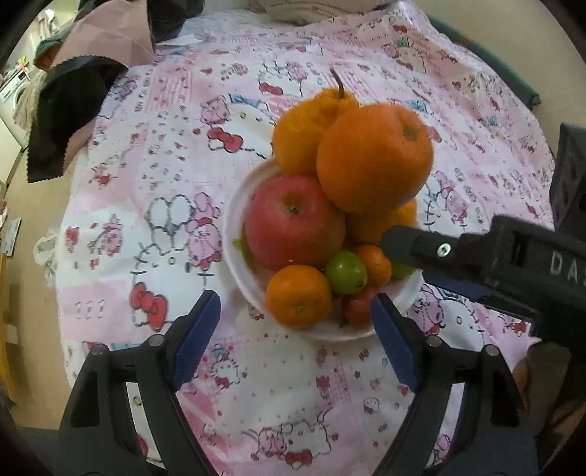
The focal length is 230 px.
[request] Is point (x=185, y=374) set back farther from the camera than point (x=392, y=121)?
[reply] no
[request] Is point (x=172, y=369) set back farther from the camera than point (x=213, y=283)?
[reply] no
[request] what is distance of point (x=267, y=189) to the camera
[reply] 16.6 centimeters
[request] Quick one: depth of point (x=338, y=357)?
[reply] 17.1 centimeters
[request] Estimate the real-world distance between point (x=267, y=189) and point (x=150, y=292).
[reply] 13.7 centimeters
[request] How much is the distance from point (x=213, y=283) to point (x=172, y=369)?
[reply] 12.2 centimeters
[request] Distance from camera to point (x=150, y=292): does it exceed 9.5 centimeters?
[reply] yes
